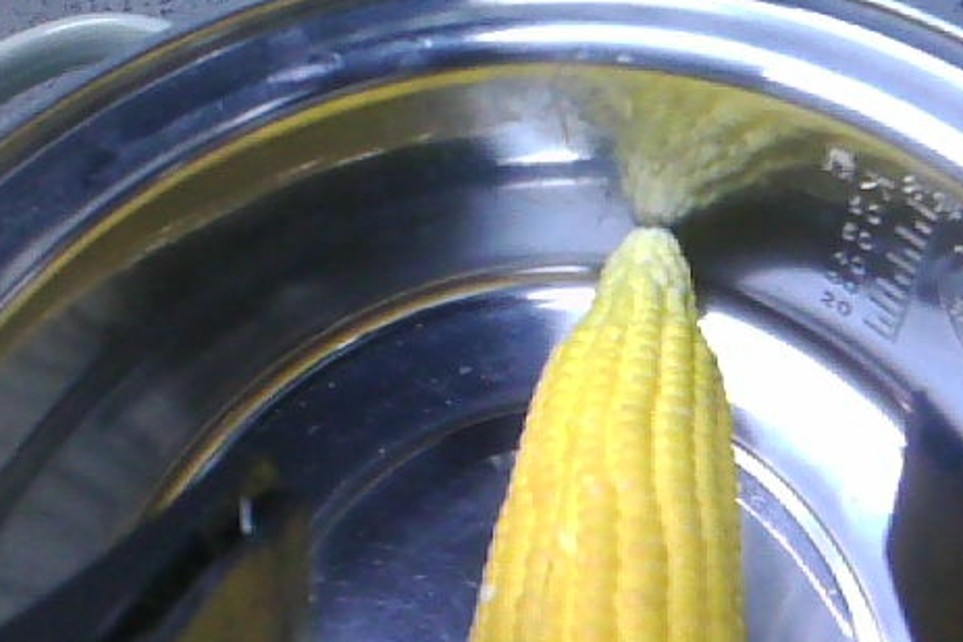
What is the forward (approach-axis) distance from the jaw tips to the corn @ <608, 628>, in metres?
0.008 m
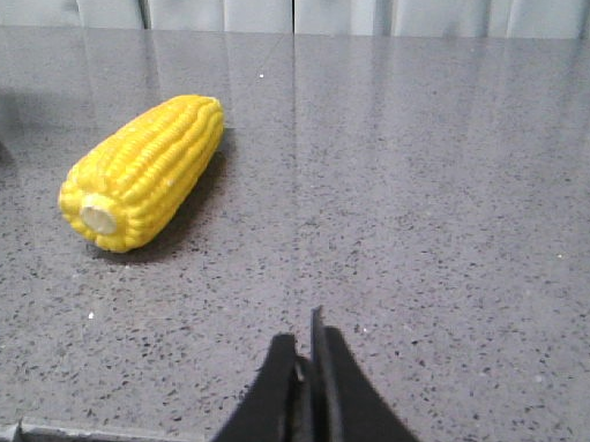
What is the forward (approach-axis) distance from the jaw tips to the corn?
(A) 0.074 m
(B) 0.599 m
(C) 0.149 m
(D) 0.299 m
C
